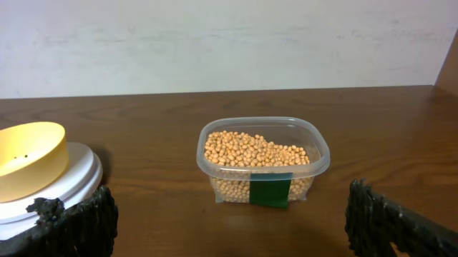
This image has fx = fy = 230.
The straight-line distance between the gripper tips and the white scale seen at (x=74, y=186) is 26.9 centimeters.
The green label seen at (x=269, y=189) is located 18.2 centimeters from the end effector's fingertips.
Along the gripper's pointing direction, the pale yellow bowl seen at (x=29, y=140) lies ahead of the fingertips by 20.8 centimeters.
Compared with the jaws, the pale yellow bowl seen at (x=29, y=140) is off to the left.
